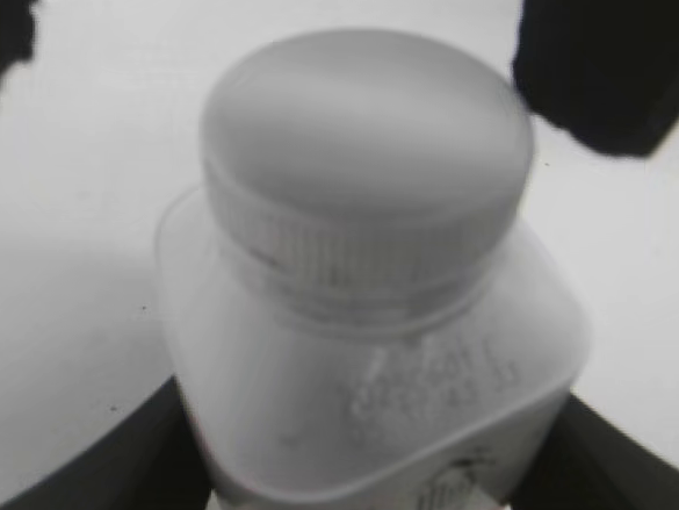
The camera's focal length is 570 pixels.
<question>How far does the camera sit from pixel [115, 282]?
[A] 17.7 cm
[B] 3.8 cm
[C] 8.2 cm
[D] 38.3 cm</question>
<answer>A</answer>
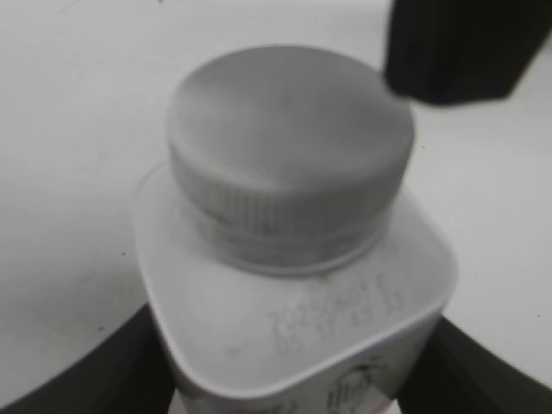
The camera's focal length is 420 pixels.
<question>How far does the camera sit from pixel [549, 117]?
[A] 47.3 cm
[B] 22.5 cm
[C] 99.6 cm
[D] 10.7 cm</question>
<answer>B</answer>
